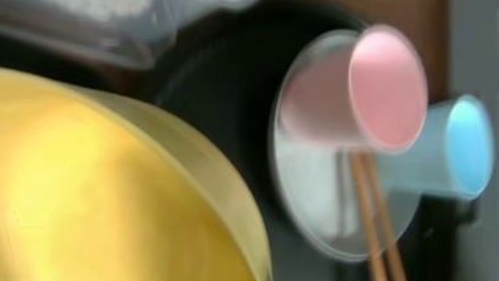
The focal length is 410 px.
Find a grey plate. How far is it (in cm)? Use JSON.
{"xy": [312, 176], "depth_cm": 32.9}
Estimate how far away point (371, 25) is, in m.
0.401
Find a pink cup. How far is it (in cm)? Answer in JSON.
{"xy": [376, 112], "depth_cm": 28.0}
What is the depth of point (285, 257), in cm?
31.1
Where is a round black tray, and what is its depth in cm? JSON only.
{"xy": [217, 77], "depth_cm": 28.3}
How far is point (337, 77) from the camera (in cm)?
24.2
